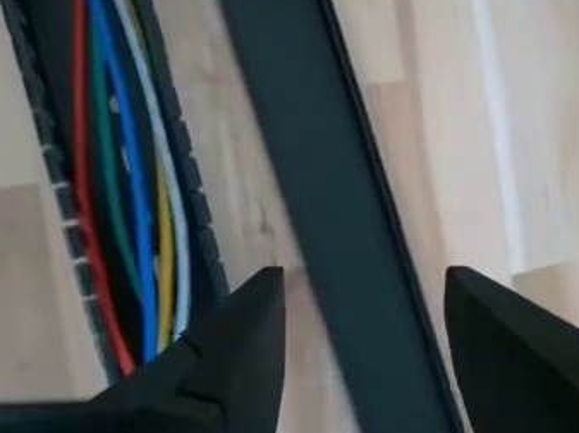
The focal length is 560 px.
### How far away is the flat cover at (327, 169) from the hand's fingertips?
The fingertips are 16.4 cm from the flat cover at (327, 169).

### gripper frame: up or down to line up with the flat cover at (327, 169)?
In the gripper's frame, pointing straight at the flat cover at (327, 169) requires the gripper to move down.

